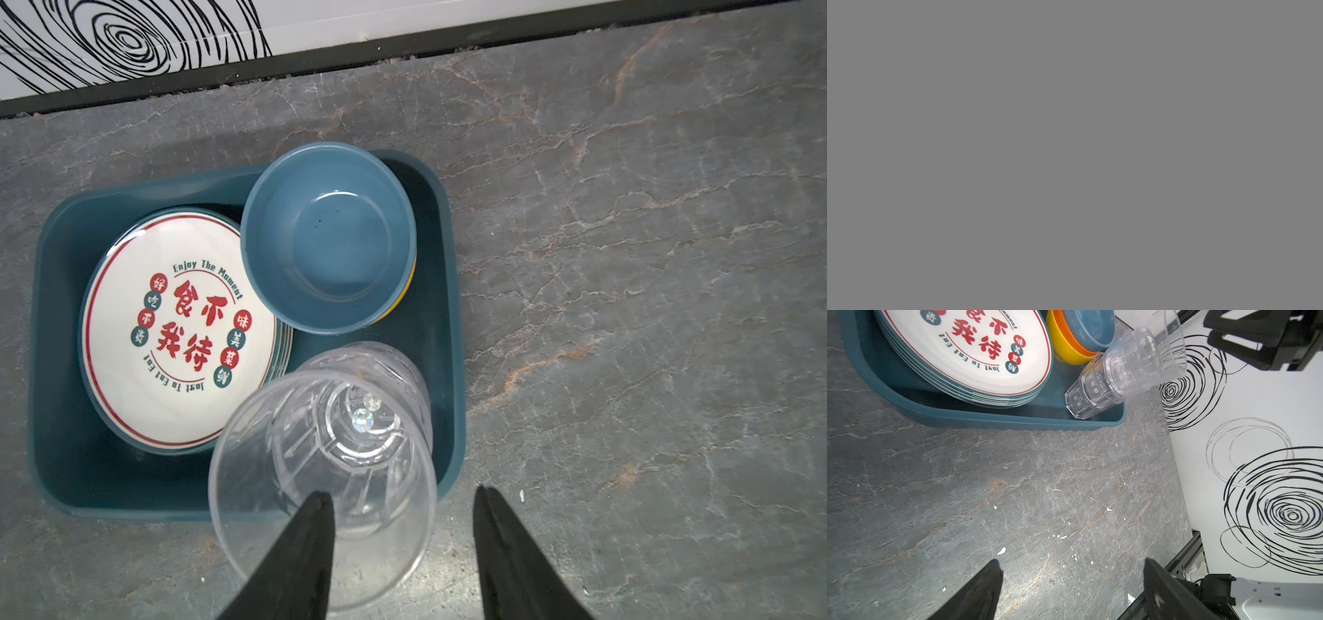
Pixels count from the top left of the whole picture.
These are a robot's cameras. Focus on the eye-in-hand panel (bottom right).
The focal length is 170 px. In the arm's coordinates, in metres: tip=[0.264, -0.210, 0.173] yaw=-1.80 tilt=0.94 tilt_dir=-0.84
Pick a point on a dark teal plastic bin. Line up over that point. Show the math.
Dark teal plastic bin: at (988, 419)
Going straight down, the gripper lands at: (989, 538)
Error right in the image: about -0.032 m
Error up in the image: about 0.114 m
Image right, in the arm's axes = (cos(yaw), sin(yaw)) = (cos(-1.80), sin(-1.80)) = (-0.227, -0.974)
Image up, in the arm's axes = (-sin(yaw), cos(yaw)) = (0.974, -0.227)
Move = error right * image right + error up * image up = -0.032 * (-0.227, -0.974) + 0.114 * (0.974, -0.227) = (0.118, 0.005) m
Target = tip + move = (0.264, -0.210) + (0.118, 0.005) = (0.382, -0.205) m
Length of the move = sqrt(0.118^2 + 0.005^2) = 0.118 m
Lined up before moving (within 0.02 m)? 0.118 >= 0.02, so no
